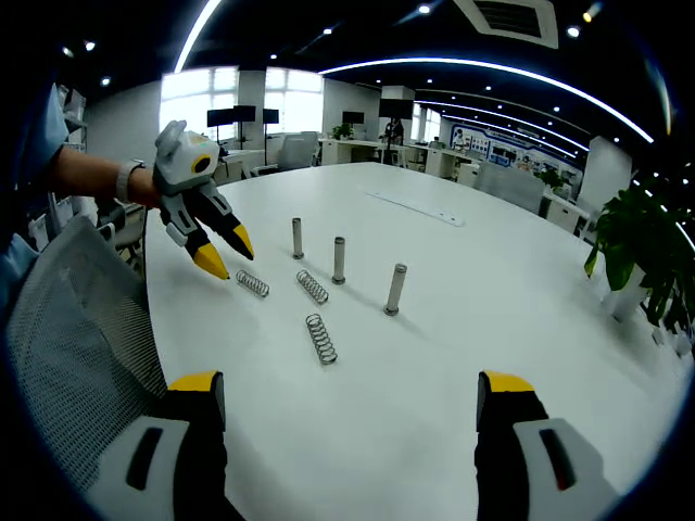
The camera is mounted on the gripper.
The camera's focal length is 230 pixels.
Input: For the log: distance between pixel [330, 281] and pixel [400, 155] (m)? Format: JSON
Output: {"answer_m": 4.244}
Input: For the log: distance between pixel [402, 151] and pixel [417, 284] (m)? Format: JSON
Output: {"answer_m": 4.219}
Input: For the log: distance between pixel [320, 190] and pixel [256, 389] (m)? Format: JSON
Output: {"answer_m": 0.582}
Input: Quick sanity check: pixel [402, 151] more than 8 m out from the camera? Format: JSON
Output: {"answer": false}
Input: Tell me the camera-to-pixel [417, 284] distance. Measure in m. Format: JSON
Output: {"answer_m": 0.294}
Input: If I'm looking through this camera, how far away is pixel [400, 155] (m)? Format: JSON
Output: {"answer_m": 3.847}
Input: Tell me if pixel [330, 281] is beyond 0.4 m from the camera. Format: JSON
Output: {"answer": false}
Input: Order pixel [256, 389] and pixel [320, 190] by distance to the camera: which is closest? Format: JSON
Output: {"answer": "pixel [256, 389]"}
